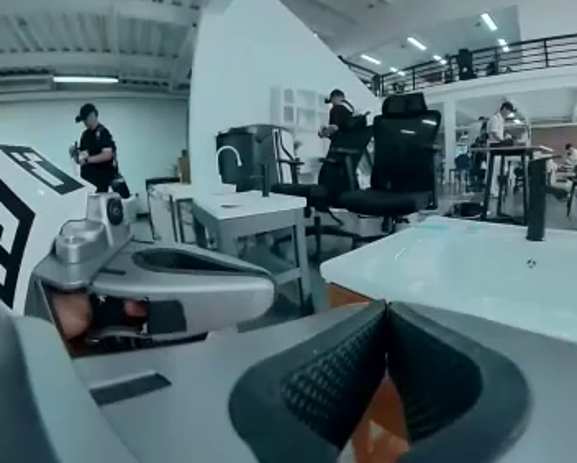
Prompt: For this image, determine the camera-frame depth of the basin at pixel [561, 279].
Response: 259 mm

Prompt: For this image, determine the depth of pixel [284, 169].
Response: 2865 mm

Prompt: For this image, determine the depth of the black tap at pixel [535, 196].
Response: 333 mm

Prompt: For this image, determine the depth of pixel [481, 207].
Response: 2094 mm

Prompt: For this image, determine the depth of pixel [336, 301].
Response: 458 mm

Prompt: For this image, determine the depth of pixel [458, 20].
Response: 4370 mm

